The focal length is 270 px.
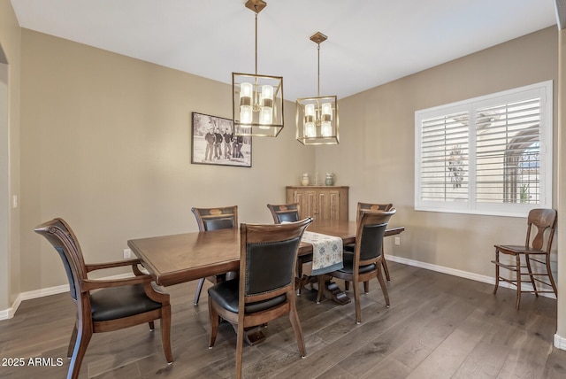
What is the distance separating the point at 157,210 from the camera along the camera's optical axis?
141 inches

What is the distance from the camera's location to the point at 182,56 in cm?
335

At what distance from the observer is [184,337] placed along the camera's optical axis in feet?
6.83

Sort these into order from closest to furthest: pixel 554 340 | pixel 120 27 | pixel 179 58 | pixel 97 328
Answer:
pixel 97 328 < pixel 554 340 < pixel 120 27 < pixel 179 58

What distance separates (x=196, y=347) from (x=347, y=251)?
64.8 inches

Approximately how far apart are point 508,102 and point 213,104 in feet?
12.6

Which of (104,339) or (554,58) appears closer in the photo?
(104,339)

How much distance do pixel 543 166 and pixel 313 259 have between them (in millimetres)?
2738

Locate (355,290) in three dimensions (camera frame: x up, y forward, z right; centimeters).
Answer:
(-88, 230, 63)

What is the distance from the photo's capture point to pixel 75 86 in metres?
3.02

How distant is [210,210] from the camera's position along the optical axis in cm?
295

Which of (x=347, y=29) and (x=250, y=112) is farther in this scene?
(x=347, y=29)

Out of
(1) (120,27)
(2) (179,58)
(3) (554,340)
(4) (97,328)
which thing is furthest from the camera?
(2) (179,58)

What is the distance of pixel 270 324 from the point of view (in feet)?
7.47

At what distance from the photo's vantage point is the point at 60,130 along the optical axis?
2.94m

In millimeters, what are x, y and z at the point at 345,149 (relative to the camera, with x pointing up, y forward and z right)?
(747, 4922, 1157)

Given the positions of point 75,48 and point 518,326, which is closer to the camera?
point 518,326

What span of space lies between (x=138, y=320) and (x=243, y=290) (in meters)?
0.70

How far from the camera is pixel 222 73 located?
12.7 ft

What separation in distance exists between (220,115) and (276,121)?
6.43ft

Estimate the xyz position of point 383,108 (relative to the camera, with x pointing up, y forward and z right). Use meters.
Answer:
(1.31, 4.30, 1.63)

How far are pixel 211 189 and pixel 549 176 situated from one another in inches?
161

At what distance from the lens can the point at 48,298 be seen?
2797mm
